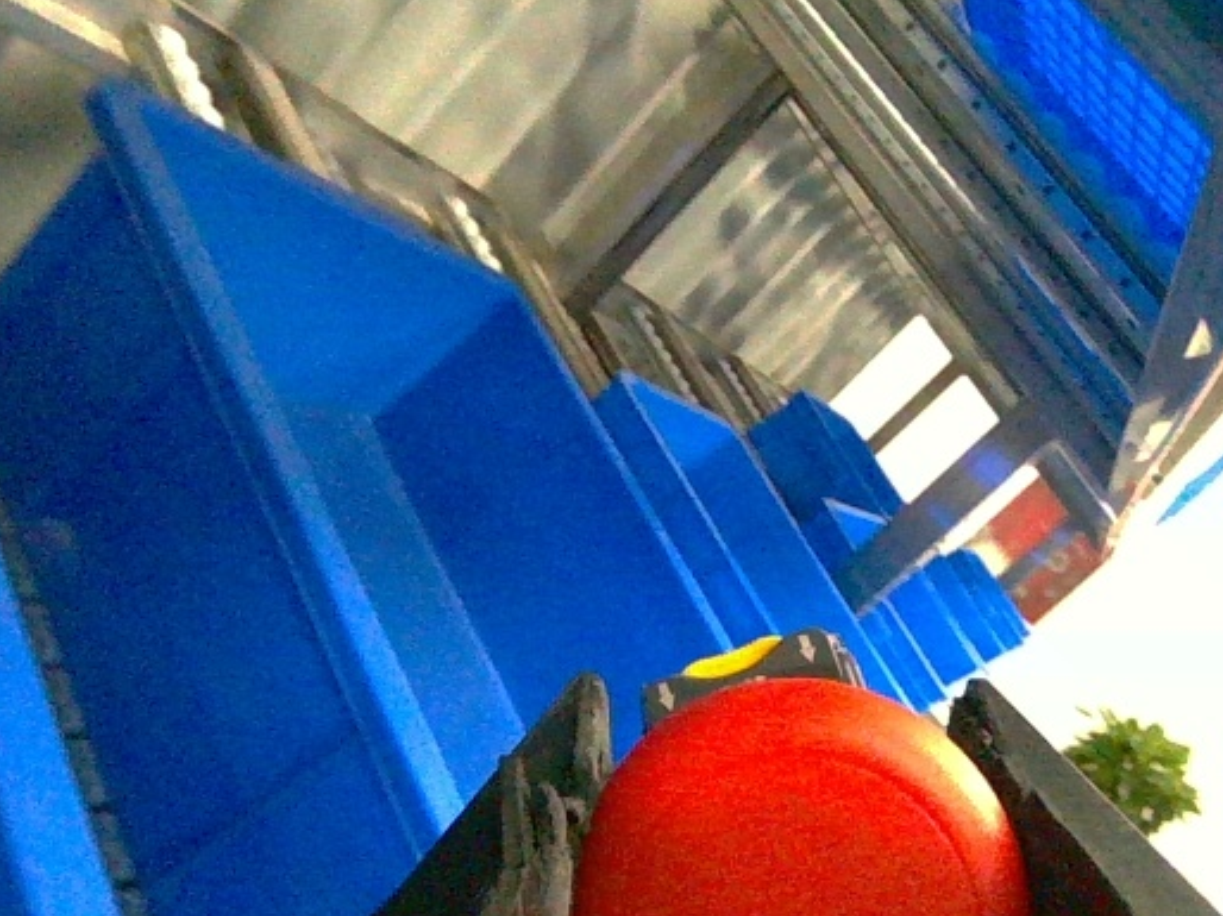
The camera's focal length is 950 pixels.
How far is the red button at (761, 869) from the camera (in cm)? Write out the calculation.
True size ≈ 3.4 cm
Endpoints: (581, 869), (1021, 869)
Size in pixels = 1021 − 581 = 440 px
Distance from the camera = focal length × true size ÷ size in pixels = 950 × 3.4 ÷ 440 = 7.3 cm
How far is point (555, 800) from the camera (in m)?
0.075
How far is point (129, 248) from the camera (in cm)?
41.7
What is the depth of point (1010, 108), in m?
0.617
